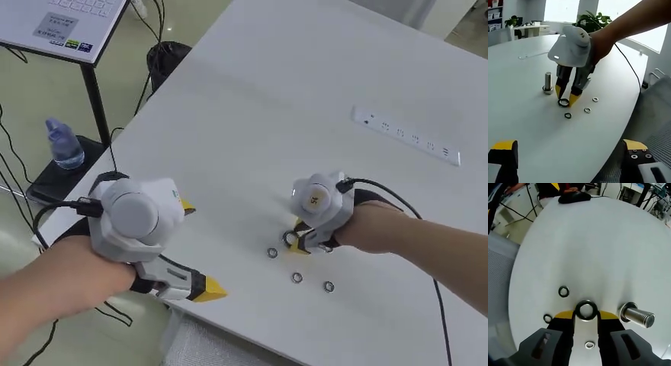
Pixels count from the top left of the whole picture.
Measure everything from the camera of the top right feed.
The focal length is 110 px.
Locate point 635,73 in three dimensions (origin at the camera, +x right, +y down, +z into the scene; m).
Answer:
(0.364, -0.114, 0.625)

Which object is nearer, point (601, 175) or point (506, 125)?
point (601, 175)

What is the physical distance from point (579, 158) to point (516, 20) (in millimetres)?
3863

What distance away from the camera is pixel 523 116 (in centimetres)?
23.4

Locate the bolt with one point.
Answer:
[548, 83]

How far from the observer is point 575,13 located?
268.2cm

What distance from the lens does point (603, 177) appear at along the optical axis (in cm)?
15.7

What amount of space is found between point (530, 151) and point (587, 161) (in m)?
0.12

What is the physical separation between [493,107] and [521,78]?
0.535 ft

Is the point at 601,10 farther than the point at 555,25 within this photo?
No

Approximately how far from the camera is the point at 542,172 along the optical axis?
145mm

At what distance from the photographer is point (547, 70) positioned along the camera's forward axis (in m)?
0.44

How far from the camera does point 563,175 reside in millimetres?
150

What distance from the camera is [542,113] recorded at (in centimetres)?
25.6

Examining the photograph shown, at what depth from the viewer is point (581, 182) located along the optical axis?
0.475 feet

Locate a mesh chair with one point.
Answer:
[656, 118]

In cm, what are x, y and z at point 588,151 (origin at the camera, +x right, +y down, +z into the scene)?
(2.3, 12.6, 20.1)

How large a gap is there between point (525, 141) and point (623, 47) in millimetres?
1784

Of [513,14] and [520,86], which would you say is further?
[513,14]
